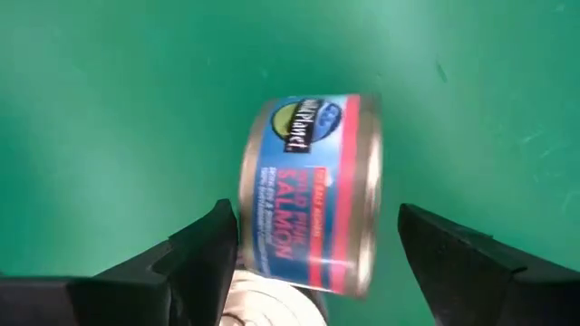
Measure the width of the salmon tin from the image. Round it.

4 cm

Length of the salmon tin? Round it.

6 cm

